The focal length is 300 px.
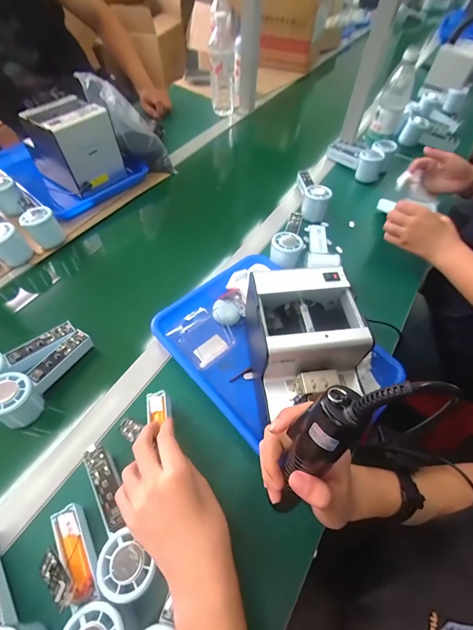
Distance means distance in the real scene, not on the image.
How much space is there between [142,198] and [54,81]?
1.782 feet

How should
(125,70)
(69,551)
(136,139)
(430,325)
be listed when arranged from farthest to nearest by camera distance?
(125,70)
(136,139)
(430,325)
(69,551)

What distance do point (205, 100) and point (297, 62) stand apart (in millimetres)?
414

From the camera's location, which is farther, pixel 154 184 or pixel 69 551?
pixel 154 184

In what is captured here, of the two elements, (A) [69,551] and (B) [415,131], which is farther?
(B) [415,131]

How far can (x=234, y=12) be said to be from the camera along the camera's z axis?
1.07 meters

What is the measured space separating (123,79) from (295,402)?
1262 millimetres

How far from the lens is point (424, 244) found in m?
0.54

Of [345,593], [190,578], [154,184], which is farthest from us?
[154,184]

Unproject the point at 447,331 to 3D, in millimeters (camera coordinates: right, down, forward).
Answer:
(411, 33, 587)

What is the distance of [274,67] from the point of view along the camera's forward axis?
1.22 m

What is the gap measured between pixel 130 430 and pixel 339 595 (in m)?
0.32

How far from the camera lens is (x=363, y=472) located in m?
0.36

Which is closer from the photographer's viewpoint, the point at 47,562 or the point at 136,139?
the point at 47,562

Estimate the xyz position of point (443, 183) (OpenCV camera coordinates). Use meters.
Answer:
(0.469, -0.298, 0.682)

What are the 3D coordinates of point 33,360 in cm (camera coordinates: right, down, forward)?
(-28.9, 6.5, 42.7)

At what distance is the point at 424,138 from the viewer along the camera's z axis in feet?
2.96

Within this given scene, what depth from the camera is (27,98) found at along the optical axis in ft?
3.03

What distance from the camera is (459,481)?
0.36 meters

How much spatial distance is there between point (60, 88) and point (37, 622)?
49.25 inches

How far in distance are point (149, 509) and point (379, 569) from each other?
0.966ft

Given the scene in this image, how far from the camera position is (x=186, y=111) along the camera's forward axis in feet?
3.82

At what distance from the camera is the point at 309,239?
2.067 ft
